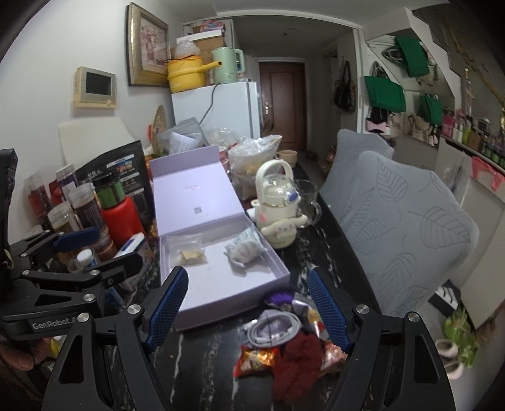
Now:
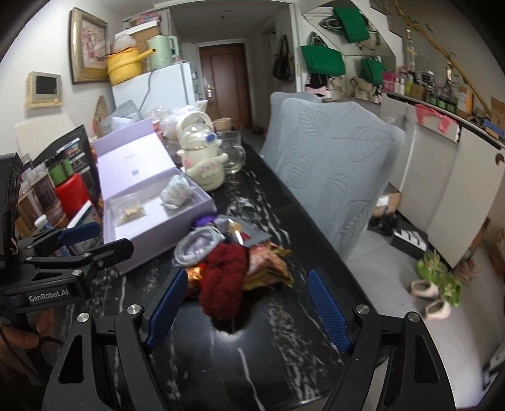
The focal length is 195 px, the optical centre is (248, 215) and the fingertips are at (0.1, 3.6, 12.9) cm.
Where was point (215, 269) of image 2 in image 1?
[292, 362]
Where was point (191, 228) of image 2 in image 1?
[263, 302]
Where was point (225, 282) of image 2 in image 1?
[302, 379]
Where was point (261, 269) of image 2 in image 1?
[333, 364]
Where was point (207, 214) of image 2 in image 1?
[282, 289]
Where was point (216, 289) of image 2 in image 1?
[293, 385]
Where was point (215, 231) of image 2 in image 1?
[294, 319]
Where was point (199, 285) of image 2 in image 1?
[270, 371]
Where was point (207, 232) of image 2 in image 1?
[285, 317]
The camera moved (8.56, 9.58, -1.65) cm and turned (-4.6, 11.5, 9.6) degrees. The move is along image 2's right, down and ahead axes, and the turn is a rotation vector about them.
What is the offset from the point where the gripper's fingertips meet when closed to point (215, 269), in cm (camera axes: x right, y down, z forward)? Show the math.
In image 1: (292, 362)
Lens distortion: too large to triangulate
Depth ~ 22.6 cm
Right of the camera ~ -4.0 cm
Down from the camera ~ 6.4 cm
From the fingertips = (right, down, depth) - fingertips = (-4.0, 6.4, 22.6) - (0.1, 3.6, 12.9) = (-4.1, 2.8, 9.7) cm
Would the fingertips close on that exact spot? no
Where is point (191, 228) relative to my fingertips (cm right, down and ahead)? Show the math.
In image 1: (263, 302)
Lens distortion: too large to triangulate
Depth ~ 35.0 cm
Right of the camera ~ -10.7 cm
Down from the camera ~ 2.4 cm
From the fingertips = (right, down, depth) - fingertips = (-10.7, 2.4, 35.0) - (0.1, 3.6, 12.9) = (-10.8, -1.2, 22.1) cm
Would the fingertips close on that exact spot? no
